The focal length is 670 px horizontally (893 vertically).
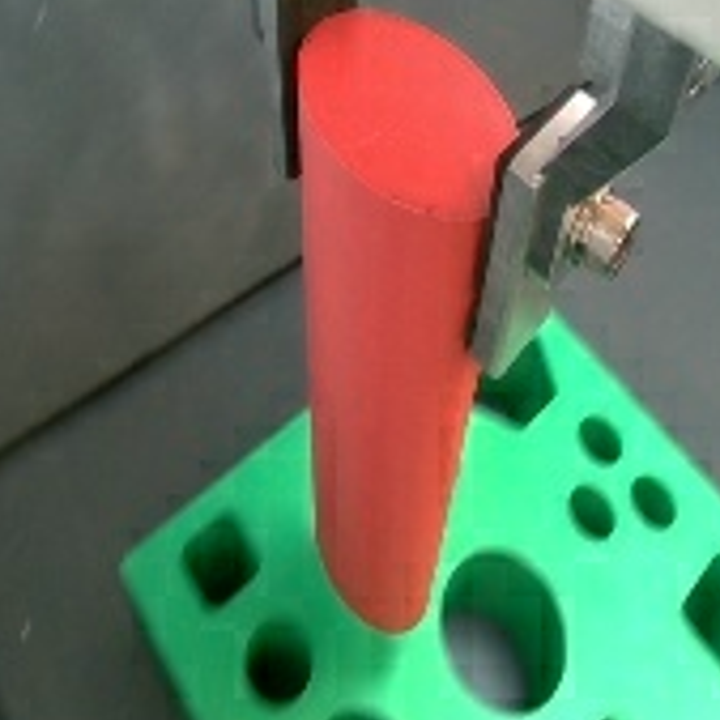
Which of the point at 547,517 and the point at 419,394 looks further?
the point at 547,517

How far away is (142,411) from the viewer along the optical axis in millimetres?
355

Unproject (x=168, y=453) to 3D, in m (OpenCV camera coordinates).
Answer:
(-0.099, 0.036, 0.344)

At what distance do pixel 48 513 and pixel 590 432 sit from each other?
26.7 centimetres

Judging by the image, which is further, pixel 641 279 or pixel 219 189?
pixel 641 279

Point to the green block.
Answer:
(509,688)

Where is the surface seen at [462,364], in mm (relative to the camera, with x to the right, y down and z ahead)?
(23, 1, 149)

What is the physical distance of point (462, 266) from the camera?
0.128 meters

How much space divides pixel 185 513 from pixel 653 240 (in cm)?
35.7

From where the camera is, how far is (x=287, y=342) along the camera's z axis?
38.8 cm

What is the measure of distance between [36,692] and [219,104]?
0.792 feet

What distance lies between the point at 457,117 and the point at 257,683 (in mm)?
211

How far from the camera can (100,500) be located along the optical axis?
0.328 meters

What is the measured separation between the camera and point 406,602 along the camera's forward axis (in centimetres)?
22.6

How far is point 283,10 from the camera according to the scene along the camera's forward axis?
0.443 feet

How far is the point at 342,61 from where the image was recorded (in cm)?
13.5

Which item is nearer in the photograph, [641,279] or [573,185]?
[573,185]

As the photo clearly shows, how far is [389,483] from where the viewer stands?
17.6cm
